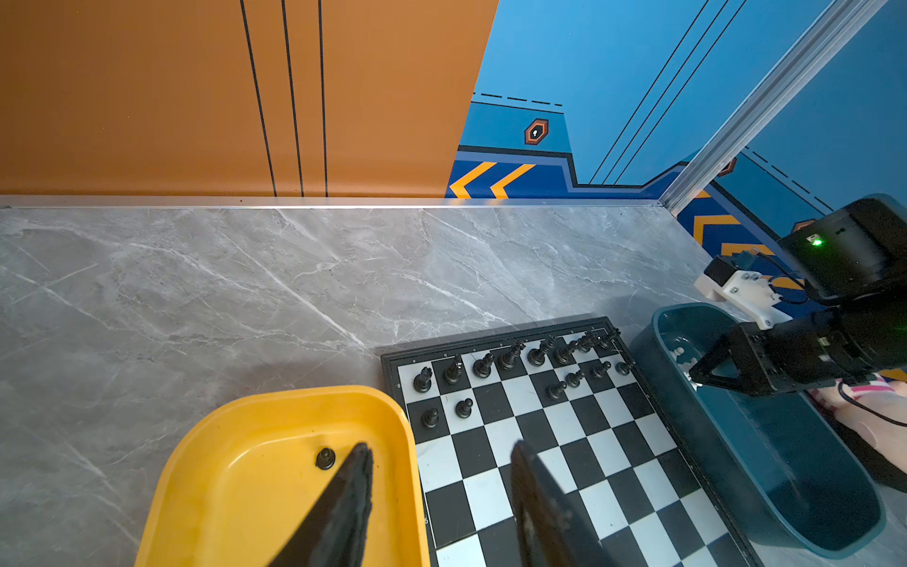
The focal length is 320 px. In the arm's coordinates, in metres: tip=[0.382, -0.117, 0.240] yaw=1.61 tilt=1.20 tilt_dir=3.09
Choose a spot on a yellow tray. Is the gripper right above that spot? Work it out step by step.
Yellow tray: pixel (241, 485)
Where the gripper would land: (371, 536)
Gap right in the picture: about -0.107 m
Gap up in the picture: about 0.029 m
Picture right, in the arm's axes = (cos(yaw), sin(yaw)) = (cos(1.61), sin(1.61)) = (-0.039, 0.999)
Picture up, in the arm's axes = (-sin(yaw), cos(yaw)) = (-0.999, -0.039)
Move = gap right * picture right + gap up * picture up = -0.107 * (-0.039, 0.999) + 0.029 * (-0.999, -0.039) = (-0.025, -0.108) m
Target = tip + move = (0.382, -0.117) + (-0.025, -0.108) = (0.357, -0.225) m
Length of the move = sqrt((-0.025)^2 + (-0.108)^2) = 0.111 m
Lined up (within 0.02 m)? 0.111 >= 0.02, so no
